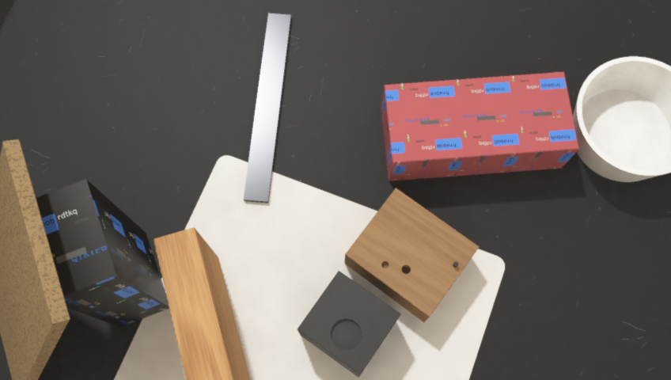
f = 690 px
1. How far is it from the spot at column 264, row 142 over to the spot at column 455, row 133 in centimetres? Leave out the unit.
18.9
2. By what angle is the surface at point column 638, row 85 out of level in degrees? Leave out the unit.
79
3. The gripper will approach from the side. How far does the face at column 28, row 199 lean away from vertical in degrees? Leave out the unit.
60
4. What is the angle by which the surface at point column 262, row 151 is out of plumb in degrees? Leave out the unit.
90
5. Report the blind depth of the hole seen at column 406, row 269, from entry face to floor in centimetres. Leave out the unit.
1.1
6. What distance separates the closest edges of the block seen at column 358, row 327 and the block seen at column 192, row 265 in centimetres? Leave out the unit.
5.5
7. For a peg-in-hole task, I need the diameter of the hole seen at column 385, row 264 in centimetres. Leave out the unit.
0.7
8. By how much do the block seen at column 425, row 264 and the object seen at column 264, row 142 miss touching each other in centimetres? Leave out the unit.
9.6
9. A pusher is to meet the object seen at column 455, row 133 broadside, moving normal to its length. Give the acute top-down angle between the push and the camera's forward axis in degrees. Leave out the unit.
4
